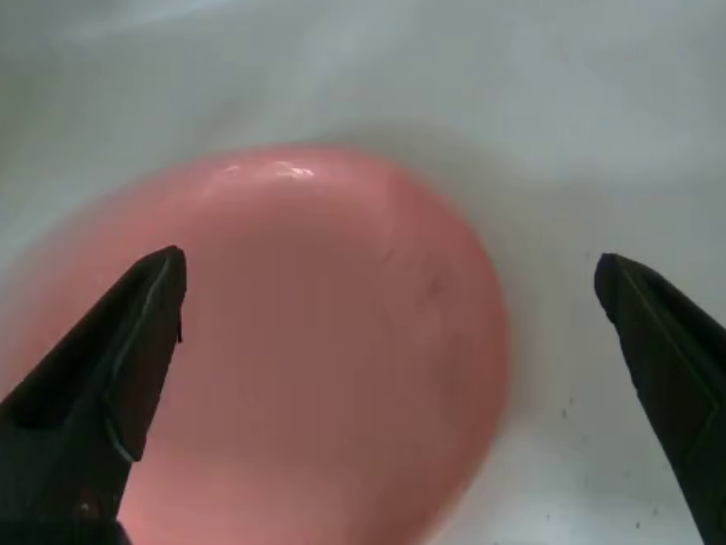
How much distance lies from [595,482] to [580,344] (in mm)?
47

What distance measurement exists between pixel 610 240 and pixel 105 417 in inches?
7.30

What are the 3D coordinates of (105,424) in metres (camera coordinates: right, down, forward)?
(-0.039, 0.023, 0.081)

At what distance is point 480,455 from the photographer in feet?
0.538

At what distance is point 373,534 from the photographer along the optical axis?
0.157 metres

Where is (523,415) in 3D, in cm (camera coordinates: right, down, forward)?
(5.0, 4.4, 16.9)

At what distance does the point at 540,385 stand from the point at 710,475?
89 mm

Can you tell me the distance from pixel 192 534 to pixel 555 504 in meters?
0.112

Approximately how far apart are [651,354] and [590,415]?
6.9cm

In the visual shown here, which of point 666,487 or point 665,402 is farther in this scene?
point 666,487

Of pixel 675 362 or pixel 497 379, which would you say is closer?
pixel 675 362

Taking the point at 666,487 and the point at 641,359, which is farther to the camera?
the point at 666,487

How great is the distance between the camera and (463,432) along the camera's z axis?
0.557ft

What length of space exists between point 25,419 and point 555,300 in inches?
6.62

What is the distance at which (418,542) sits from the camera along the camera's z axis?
15.3 cm

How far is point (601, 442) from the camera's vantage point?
156mm

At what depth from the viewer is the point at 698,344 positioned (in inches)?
3.61

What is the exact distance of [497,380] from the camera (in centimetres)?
17.9

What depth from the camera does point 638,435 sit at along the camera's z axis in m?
0.155

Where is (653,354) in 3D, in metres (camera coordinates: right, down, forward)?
(0.053, 0.015, 0.101)

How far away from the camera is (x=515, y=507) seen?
0.495 ft
